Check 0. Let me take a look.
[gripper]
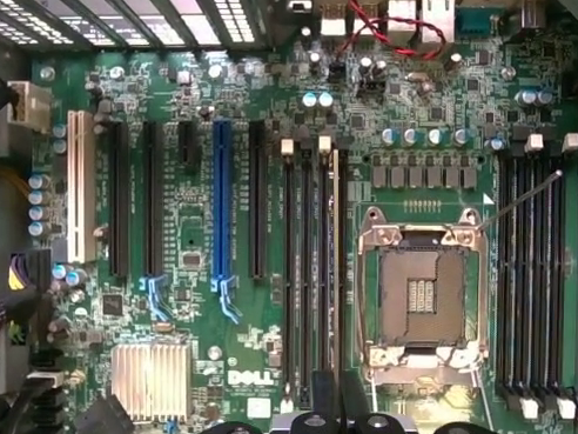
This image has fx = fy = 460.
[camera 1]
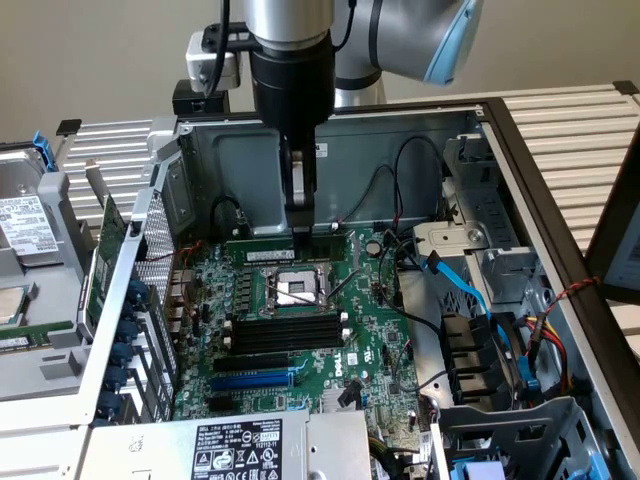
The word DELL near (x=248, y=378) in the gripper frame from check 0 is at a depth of 27.5 cm.
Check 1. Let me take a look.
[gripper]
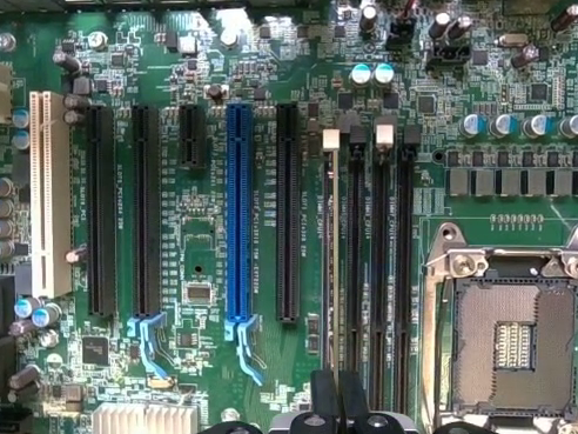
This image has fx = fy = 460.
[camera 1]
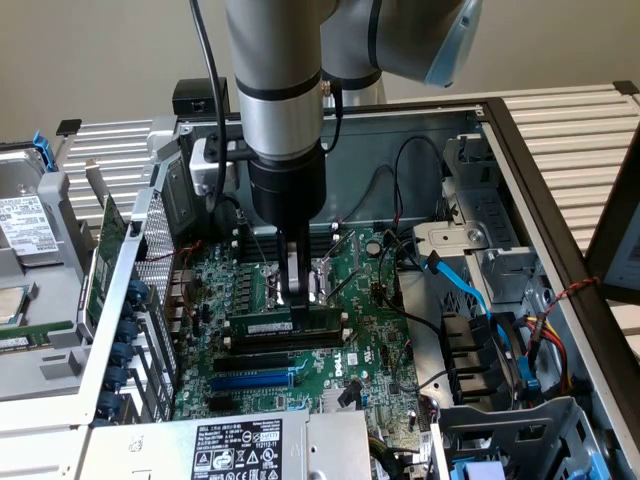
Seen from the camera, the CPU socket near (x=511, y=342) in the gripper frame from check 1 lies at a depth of 19.2 cm.
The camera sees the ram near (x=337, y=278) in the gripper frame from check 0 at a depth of 26.4 cm.
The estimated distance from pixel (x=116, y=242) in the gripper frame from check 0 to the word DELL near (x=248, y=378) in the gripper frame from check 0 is 11.0 cm.
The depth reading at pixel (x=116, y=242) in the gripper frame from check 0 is 26.8 cm.
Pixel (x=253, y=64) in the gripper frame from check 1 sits 19.7 cm from the camera.
